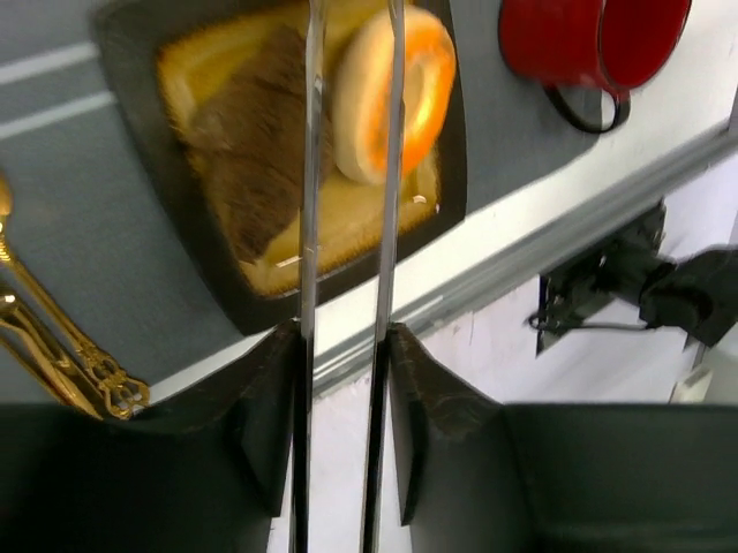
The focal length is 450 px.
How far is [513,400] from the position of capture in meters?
0.557

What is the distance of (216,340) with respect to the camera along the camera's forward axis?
0.309 metres

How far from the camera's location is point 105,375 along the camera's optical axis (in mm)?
276

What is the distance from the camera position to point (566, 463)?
1.22 inches

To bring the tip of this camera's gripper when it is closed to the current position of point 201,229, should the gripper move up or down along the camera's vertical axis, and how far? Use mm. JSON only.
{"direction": "up", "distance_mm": 45}

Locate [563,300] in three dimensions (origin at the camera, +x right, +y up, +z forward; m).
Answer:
(0.229, -0.022, 0.508)

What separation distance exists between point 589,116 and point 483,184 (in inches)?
4.79

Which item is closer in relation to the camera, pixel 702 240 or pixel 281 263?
pixel 281 263

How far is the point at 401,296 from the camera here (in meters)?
0.387

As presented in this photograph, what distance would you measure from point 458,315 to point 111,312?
292mm

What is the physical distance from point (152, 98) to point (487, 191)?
0.871 feet

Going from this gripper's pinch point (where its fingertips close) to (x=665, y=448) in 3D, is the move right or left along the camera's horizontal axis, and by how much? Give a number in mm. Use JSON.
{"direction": "right", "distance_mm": 27}

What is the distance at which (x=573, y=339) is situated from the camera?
1.871 ft

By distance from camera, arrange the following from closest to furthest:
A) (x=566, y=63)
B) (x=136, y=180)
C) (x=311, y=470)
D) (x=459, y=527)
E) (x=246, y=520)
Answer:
(x=459, y=527)
(x=246, y=520)
(x=136, y=180)
(x=566, y=63)
(x=311, y=470)

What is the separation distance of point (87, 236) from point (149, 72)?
3.70 inches

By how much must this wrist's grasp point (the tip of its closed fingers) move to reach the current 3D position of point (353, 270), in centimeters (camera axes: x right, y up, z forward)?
(0.1, 2.4, 16.9)

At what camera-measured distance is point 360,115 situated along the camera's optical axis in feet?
0.766

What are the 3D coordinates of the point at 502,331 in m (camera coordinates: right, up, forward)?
(0.150, -0.053, 0.478)

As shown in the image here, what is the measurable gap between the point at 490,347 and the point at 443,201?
20.6 centimetres

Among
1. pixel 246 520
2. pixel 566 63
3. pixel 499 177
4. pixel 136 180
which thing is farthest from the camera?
pixel 499 177

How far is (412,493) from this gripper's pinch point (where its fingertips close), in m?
0.069

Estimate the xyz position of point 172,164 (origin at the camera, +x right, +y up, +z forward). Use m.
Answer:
(-0.096, 0.060, 0.231)

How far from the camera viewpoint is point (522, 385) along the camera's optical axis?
0.550m

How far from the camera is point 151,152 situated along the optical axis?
8.79 inches

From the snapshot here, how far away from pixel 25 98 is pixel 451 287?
32.9 centimetres

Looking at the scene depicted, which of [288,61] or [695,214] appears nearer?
[288,61]
